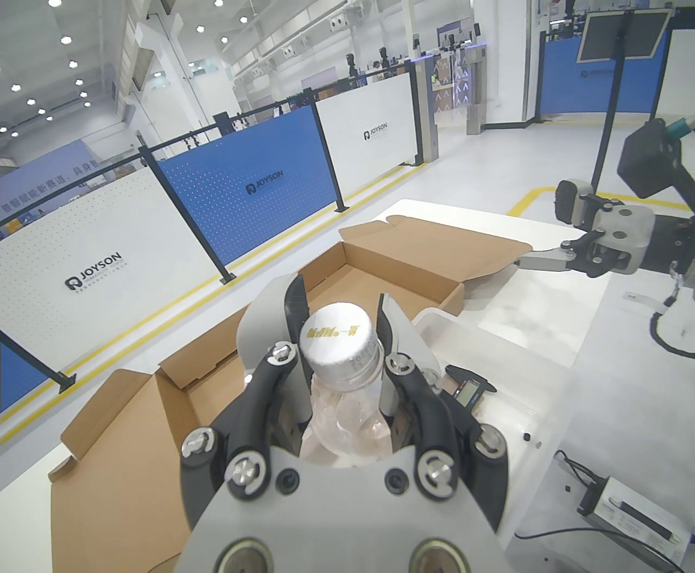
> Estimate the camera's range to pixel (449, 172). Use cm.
289.6 cm.
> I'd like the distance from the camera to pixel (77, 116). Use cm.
266.5 cm.
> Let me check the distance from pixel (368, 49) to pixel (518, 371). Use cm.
565.7 cm.
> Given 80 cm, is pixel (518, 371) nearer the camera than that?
Yes.
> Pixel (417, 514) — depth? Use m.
0.053 m.
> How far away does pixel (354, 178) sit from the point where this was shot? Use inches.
116.1 in.
